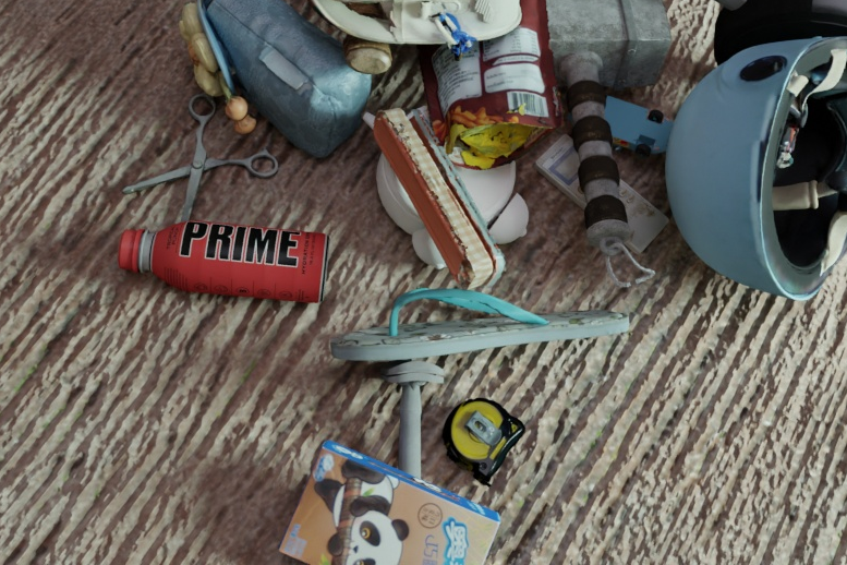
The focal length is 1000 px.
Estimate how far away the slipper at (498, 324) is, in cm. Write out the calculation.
Opposite edges: (331, 354), (629, 316)
Physical span across the line of sight ≈ 25.8 cm
Apparent span = √((629 - 331)² + (354 - 316)²) = 300 px
Distance = focal length · physical span / apparent span = 1000 · 25.8 / 300 = 86.0 cm
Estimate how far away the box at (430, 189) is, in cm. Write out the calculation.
Opposite edges: (388, 110), (488, 285)
Physical span across the line of sight ≈ 17.0 cm
Apparent span = √((488 - 388)² + (285 - 110)²) = 202 px
Distance = focal length · physical span / apparent span = 1000 · 17.0 / 202 = 84.2 cm
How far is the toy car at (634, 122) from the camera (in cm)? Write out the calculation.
Opposite edges: (605, 112), (670, 134)
Physical span across the line of sight ≈ 7.0 cm
Apparent span = √((670 - 605)² + (134 - 112)²) = 69 px
Distance = focal length · physical span / apparent span = 1000 · 7.0 / 69 = 101.4 cm
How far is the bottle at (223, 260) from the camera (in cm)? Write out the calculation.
Opposite edges: (118, 249), (326, 268)
Physical span across the line of sight ≈ 18.1 cm
Apparent span = √((326 - 118)² + (268 - 249)²) = 209 px
Distance = focal length · physical span / apparent span = 1000 · 18.1 / 209 = 86.6 cm
